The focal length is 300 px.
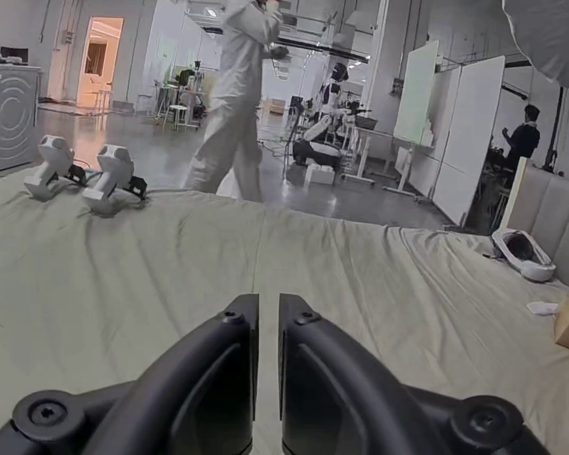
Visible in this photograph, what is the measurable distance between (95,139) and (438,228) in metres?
4.394

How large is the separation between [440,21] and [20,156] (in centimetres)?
782.0

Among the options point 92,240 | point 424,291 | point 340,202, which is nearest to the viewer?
point 92,240

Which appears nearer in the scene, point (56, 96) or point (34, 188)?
point (34, 188)

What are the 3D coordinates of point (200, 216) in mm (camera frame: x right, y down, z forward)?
(-239, -28, 834)

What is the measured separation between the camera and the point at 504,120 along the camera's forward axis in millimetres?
6360

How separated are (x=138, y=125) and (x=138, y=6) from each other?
3.149 metres

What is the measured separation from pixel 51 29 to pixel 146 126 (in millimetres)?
3587

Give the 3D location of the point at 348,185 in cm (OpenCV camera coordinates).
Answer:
(80.4, -51.7, 369.6)

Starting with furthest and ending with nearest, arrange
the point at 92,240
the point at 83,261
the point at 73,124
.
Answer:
the point at 73,124, the point at 92,240, the point at 83,261

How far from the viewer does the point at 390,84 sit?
16.867 feet

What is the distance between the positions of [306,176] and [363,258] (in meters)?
2.876

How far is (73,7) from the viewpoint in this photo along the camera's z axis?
440.2cm

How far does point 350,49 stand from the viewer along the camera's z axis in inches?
241.82

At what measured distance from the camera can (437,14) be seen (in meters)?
5.014

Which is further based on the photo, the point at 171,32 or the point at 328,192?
the point at 171,32

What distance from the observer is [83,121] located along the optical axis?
13.926 feet

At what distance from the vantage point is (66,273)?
17.85 inches

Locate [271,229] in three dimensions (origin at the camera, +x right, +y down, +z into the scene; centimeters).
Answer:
(-3.7, 0.7, 86.1)

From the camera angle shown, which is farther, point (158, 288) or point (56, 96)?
point (56, 96)

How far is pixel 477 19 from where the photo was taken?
5.005 m

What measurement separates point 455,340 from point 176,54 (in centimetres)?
784.0

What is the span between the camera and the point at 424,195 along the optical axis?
368.5cm
